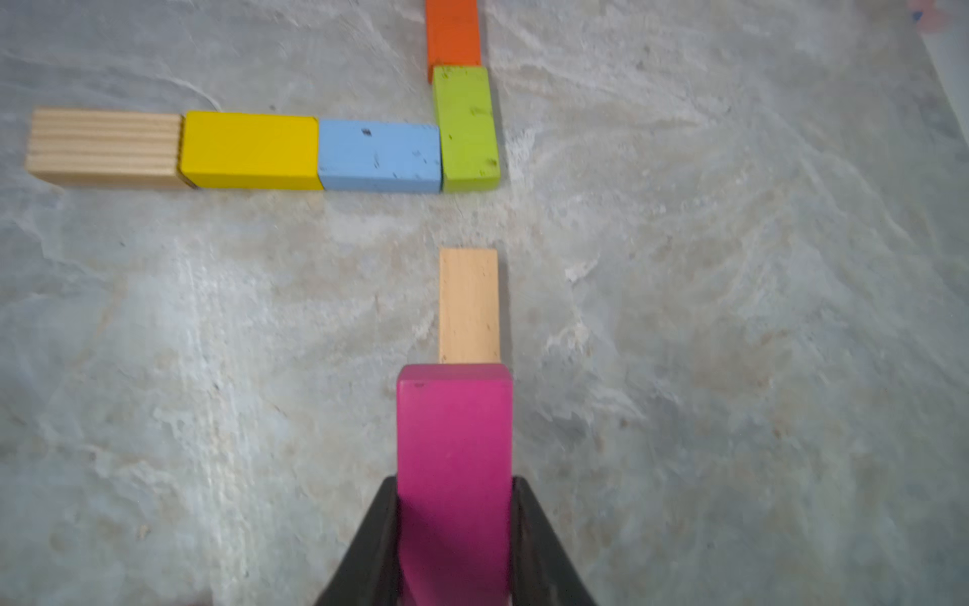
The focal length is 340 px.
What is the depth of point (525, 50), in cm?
21.4
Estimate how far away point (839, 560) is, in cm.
19.5
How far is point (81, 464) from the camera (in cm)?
14.7
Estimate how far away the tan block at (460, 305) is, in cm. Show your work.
Physical size ~ 3.0 cm
Endpoints: (439, 305), (499, 305)
Apparent size = 499 - 439 = 60 px
Depth = focal length * physical size / apparent size = 340 * 3.0 / 60 = 17.0 cm
